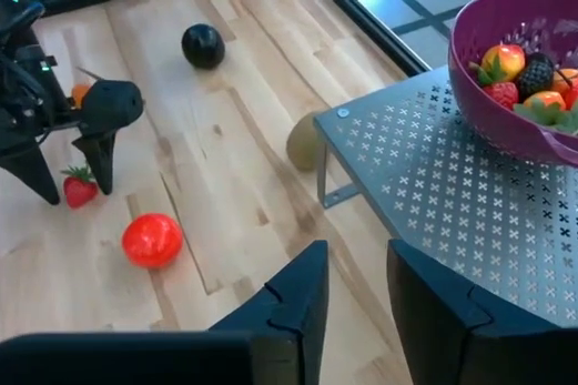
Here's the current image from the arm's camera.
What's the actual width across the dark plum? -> 56 mm.
